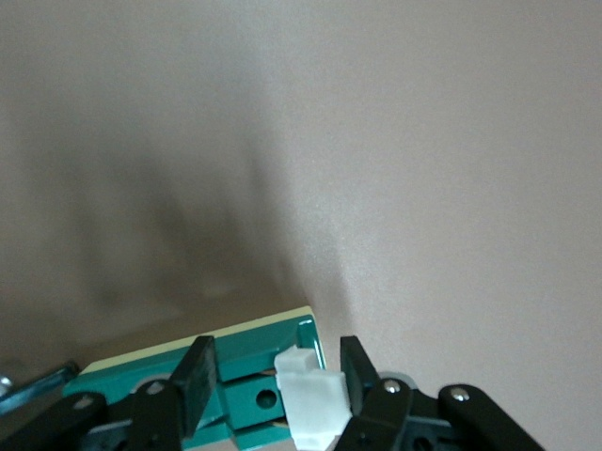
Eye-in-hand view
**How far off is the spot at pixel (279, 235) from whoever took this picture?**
7.8in.

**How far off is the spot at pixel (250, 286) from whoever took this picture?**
7.8in.

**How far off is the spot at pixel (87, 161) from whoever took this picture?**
7.4in.

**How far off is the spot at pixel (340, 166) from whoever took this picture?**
7.9in.

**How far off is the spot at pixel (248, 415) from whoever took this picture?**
6.0in.

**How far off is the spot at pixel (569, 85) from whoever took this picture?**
8.4in.

